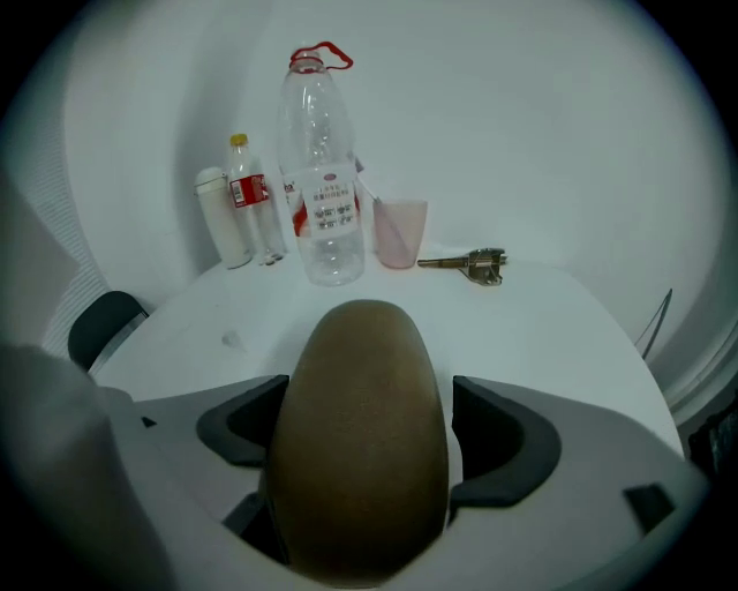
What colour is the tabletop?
white
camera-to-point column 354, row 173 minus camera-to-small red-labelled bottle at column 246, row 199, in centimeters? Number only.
-5.6
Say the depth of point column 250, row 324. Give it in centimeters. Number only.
19.2
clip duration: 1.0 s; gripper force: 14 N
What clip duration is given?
1.0 s
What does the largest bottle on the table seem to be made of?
clear plastic
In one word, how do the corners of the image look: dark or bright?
dark
